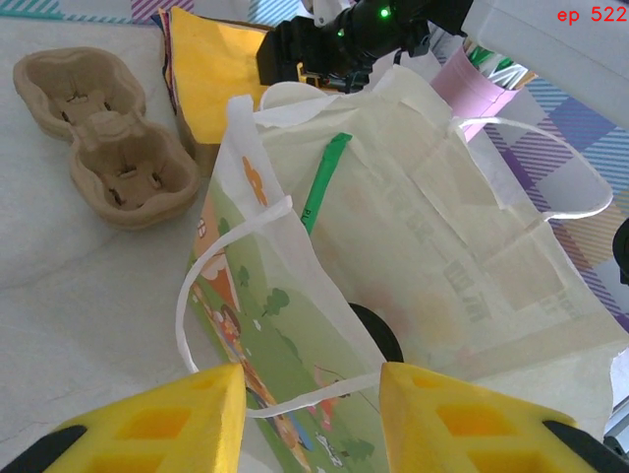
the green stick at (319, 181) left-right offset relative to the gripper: right 0.3 inches
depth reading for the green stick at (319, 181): 11.8 inches
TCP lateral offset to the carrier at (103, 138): left 7.8 inches
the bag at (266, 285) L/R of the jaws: left
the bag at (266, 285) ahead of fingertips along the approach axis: 4.7 inches
